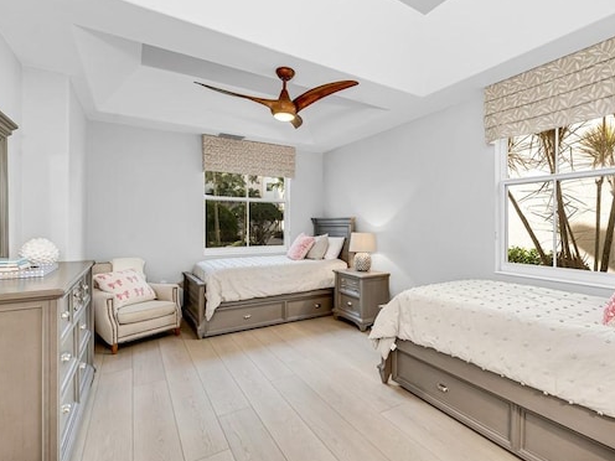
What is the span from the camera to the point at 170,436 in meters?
2.15

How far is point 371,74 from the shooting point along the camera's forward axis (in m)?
2.95

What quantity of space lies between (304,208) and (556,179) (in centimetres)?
370

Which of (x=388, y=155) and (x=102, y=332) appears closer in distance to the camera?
(x=102, y=332)

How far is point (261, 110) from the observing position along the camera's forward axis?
483 centimetres

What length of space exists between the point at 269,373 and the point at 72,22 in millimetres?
2848

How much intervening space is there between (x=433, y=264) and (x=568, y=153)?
166 centimetres

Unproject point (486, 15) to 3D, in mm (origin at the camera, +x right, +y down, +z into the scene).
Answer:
(1386, -1656, 2482)

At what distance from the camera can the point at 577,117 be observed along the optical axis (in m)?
2.29

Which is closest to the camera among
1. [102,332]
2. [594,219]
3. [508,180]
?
[594,219]

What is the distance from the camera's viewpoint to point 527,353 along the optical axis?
1679mm

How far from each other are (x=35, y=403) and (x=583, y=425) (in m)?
2.48

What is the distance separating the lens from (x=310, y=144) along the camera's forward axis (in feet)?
17.3

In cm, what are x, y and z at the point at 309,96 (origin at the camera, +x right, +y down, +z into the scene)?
(3, -113, 288)

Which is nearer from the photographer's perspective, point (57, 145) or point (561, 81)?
point (561, 81)

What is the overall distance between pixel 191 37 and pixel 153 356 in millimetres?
2798

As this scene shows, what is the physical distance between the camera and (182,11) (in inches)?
86.8

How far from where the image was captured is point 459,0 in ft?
8.45

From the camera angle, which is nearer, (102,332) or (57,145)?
(57,145)

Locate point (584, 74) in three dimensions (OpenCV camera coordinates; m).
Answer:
(1.99, -1.11, 2.24)

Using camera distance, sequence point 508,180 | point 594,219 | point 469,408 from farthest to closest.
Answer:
point 508,180 > point 594,219 > point 469,408

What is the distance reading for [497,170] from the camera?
3018mm

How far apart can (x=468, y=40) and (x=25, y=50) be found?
3351 millimetres
